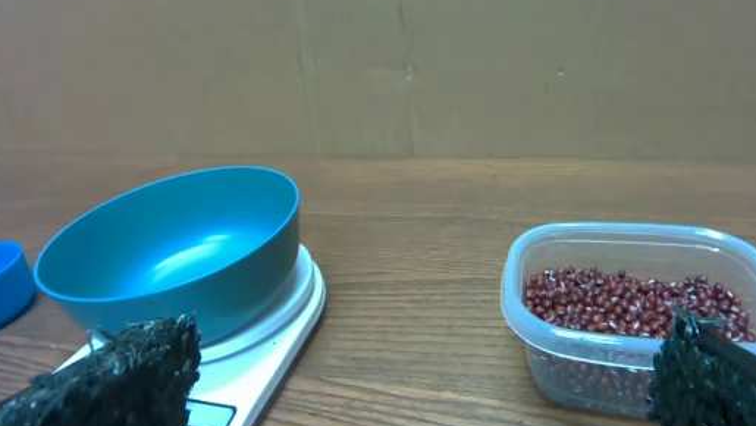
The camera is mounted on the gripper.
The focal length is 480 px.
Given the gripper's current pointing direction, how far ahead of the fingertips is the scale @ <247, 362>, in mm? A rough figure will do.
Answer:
160 millimetres.
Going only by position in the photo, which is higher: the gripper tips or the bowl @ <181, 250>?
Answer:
The bowl @ <181, 250>.
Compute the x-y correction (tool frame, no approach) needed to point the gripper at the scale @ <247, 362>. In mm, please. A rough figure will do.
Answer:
125 millimetres to the left, 176 millimetres down.
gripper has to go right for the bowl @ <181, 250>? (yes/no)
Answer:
No.
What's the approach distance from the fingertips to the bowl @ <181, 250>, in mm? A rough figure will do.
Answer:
257 millimetres.
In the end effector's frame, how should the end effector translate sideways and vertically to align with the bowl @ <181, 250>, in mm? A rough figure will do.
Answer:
212 millimetres to the left, 155 millimetres down.
